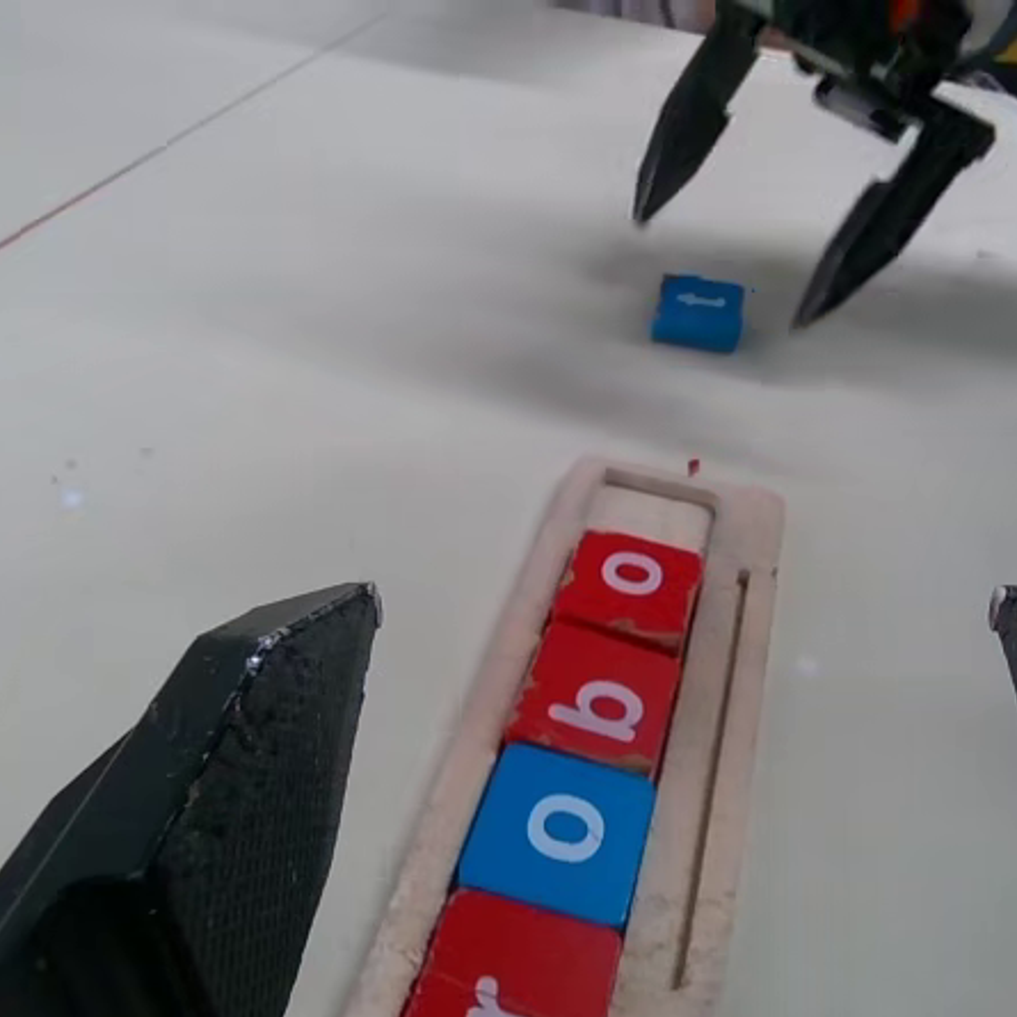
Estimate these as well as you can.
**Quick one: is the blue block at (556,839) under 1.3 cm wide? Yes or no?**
no

